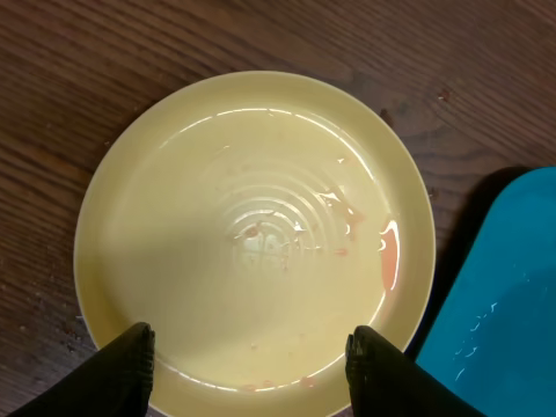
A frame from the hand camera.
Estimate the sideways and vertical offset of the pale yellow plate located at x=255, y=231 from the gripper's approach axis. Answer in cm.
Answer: 0.2 centimetres right / 3.3 centimetres down
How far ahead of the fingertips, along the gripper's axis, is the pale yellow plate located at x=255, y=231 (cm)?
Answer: 11.6 centimetres
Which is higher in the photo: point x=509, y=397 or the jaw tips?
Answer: the jaw tips
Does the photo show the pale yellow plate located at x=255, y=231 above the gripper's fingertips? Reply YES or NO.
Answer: YES
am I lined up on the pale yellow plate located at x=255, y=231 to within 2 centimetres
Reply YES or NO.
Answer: NO
